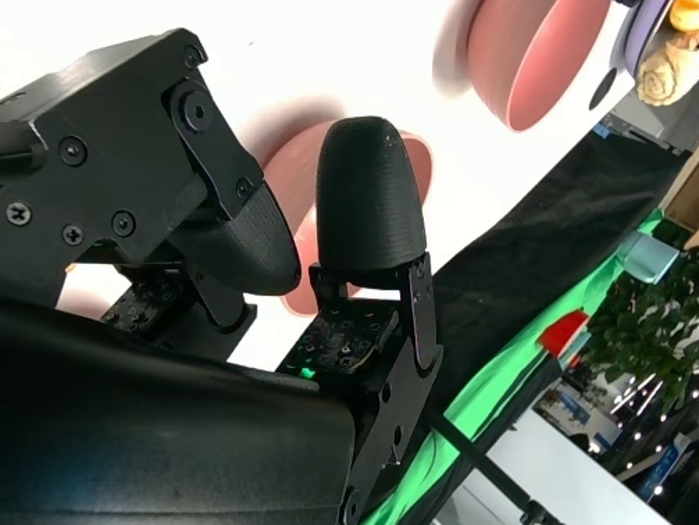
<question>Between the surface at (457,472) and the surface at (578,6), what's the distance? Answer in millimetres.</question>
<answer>Around 1044 millimeters</answer>
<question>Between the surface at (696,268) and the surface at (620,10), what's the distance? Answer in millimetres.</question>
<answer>Around 2920 millimeters</answer>
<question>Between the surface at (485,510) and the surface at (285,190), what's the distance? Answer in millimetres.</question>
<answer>Around 2046 millimeters</answer>
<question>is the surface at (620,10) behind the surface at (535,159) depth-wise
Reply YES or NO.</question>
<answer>NO</answer>
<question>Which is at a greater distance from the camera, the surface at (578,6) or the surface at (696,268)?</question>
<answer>The surface at (696,268)</answer>
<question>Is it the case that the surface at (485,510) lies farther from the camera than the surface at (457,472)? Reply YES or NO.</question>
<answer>YES</answer>
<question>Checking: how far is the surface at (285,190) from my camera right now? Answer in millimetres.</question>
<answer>Around 287 millimeters</answer>
